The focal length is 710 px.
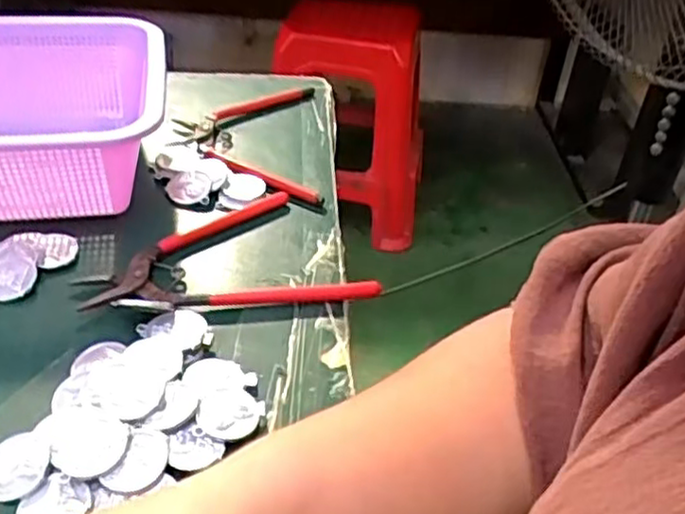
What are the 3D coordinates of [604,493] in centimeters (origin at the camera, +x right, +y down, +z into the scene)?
(7.4, 6.7, 20.3)

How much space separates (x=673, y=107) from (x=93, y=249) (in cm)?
67.6

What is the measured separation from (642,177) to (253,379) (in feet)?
2.268

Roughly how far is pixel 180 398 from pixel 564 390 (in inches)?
6.71

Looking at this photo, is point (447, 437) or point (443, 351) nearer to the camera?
point (447, 437)

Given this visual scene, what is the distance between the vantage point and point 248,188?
1.586 ft

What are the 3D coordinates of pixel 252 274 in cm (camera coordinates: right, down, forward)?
(-5.3, 1.0, 41.9)

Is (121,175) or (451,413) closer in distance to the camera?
(451,413)

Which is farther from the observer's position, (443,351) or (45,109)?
(45,109)

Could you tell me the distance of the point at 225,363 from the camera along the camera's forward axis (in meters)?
0.360

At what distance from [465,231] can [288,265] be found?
1419 millimetres

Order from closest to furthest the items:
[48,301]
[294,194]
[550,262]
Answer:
[550,262], [48,301], [294,194]

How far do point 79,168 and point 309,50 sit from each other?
3.807ft

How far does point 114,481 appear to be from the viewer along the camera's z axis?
11.67 inches

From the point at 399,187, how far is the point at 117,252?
1247 millimetres

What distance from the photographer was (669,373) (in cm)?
21.9

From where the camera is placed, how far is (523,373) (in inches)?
11.55

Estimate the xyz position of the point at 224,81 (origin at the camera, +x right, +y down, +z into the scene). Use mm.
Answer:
(-105, -156, 634)

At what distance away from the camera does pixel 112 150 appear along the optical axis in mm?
404

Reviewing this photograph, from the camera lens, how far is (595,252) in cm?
33.6

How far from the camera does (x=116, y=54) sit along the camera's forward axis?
527 millimetres

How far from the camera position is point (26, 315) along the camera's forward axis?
0.384m

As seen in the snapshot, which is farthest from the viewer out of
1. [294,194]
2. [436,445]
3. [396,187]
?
[396,187]
